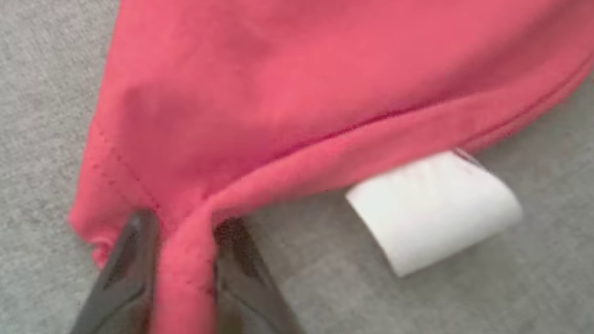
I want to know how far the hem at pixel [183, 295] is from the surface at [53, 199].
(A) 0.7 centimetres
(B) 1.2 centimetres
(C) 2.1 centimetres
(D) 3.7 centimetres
(D) 3.7 centimetres
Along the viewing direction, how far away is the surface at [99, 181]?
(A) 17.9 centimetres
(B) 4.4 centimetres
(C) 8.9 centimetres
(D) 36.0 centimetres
(C) 8.9 centimetres
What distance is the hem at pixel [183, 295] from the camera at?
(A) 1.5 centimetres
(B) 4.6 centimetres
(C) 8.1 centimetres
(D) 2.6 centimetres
(C) 8.1 centimetres
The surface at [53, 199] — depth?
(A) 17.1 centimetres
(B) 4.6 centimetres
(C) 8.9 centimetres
(C) 8.9 centimetres
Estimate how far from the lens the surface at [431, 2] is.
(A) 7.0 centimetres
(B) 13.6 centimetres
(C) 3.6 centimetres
(B) 13.6 centimetres
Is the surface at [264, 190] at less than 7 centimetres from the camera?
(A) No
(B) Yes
(A) No
